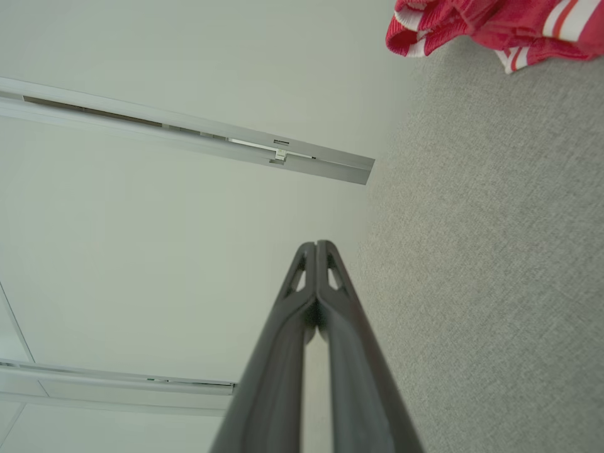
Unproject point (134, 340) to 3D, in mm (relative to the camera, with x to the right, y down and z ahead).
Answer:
(-600, 410, 1106)

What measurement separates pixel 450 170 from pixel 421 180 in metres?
0.042

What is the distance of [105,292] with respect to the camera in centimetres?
97.5

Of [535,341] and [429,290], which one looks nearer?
[535,341]

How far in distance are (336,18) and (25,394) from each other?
6.094 ft

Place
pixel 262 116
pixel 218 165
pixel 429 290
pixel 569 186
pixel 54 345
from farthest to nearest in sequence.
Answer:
1. pixel 54 345
2. pixel 218 165
3. pixel 262 116
4. pixel 429 290
5. pixel 569 186

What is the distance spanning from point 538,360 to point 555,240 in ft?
0.199

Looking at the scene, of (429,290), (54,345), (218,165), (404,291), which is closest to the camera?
(429,290)

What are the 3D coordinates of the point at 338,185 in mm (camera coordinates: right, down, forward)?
(93, -104, 785)

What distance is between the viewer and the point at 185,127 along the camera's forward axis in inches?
27.30

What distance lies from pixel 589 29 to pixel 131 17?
707 mm

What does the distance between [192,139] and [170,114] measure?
70 millimetres

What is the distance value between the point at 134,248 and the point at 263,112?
1.772ft

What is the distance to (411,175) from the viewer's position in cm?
29.9

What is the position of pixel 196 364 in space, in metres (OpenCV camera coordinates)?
(-0.405, 0.533, 1.191)

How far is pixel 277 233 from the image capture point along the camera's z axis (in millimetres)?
863

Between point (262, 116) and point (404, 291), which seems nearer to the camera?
point (404, 291)

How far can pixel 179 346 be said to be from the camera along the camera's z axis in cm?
112.9

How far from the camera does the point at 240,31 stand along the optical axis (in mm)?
588

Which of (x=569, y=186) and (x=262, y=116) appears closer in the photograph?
(x=569, y=186)

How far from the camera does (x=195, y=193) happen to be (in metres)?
0.790

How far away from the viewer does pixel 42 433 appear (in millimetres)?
1196

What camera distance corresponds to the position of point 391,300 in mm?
293
